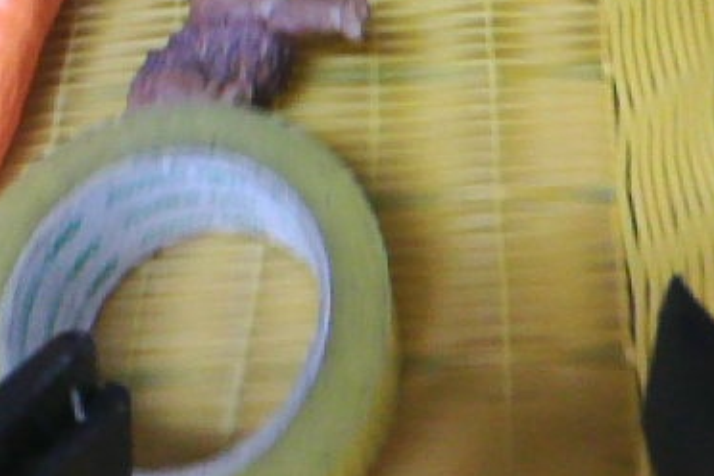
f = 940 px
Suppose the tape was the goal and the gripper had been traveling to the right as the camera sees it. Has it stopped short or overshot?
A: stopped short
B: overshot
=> B
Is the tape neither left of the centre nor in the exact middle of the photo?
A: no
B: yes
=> A
